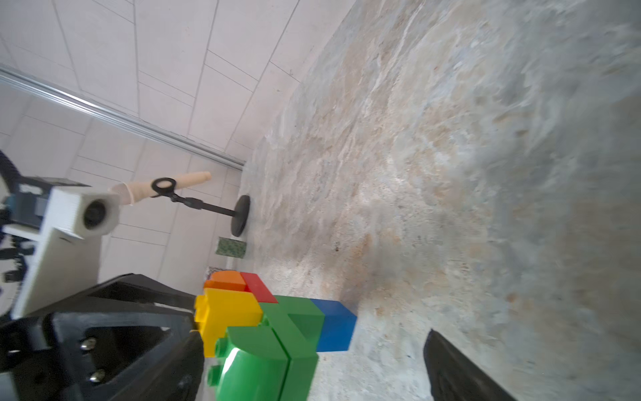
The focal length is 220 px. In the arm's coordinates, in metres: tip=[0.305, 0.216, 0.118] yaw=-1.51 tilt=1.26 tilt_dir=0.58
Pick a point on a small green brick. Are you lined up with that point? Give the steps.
Small green brick: pixel (303, 312)
Where the gripper would land if lowered vertically: (453, 344)
Gap right in the image ≈ -0.087 m
Gap up in the image ≈ 0.022 m
Image right, in the arm's axes = (cos(yaw), sin(yaw)) = (cos(-1.51), sin(-1.51)) = (0.061, -0.998)
Image up, in the arm's axes = (-sin(yaw), cos(yaw)) = (0.998, 0.061)
Move = gap right * image right + gap up * image up = -0.087 * (0.061, -0.998) + 0.022 * (0.998, 0.061) = (0.017, 0.088) m
Target = tip + move = (0.305, 0.216) + (0.017, 0.088) = (0.322, 0.304) m
Length of the move = sqrt(0.017^2 + 0.088^2) = 0.090 m
Lined up (within 0.02 m)? 0.090 >= 0.02, so no
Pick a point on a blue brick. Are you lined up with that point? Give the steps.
Blue brick: pixel (339, 323)
Where the gripper would land if lowered vertically: (453, 344)
Gap right in the image ≈ -0.088 m
Gap up in the image ≈ 0.016 m
Image right, in the arm's axes = (cos(yaw), sin(yaw)) = (cos(-1.51), sin(-1.51)) = (0.061, -0.998)
Image up, in the arm's axes = (-sin(yaw), cos(yaw)) = (0.998, 0.061)
Move = gap right * image right + gap up * image up = -0.088 * (0.061, -0.998) + 0.016 * (0.998, 0.061) = (0.011, 0.089) m
Target = tip + move = (0.305, 0.216) + (0.011, 0.089) = (0.316, 0.305) m
Length of the move = sqrt(0.011^2 + 0.089^2) = 0.090 m
Lined up (within 0.02 m)? 0.090 >= 0.02, so no
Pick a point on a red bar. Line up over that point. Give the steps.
Red bar: pixel (257, 287)
Where the gripper would land if lowered vertically: (453, 344)
Gap right in the image ≈ -0.111 m
Gap up in the image ≈ 0.042 m
Image right, in the arm's axes = (cos(yaw), sin(yaw)) = (cos(-1.51), sin(-1.51)) = (0.061, -0.998)
Image up, in the arm's axes = (-sin(yaw), cos(yaw)) = (0.998, 0.061)
Move = gap right * image right + gap up * image up = -0.111 * (0.061, -0.998) + 0.042 * (0.998, 0.061) = (0.035, 0.113) m
Target = tip + move = (0.305, 0.216) + (0.035, 0.113) = (0.340, 0.329) m
Length of the move = sqrt(0.035^2 + 0.113^2) = 0.118 m
Already lined up (within 0.02 m)? 0.118 >= 0.02, so no
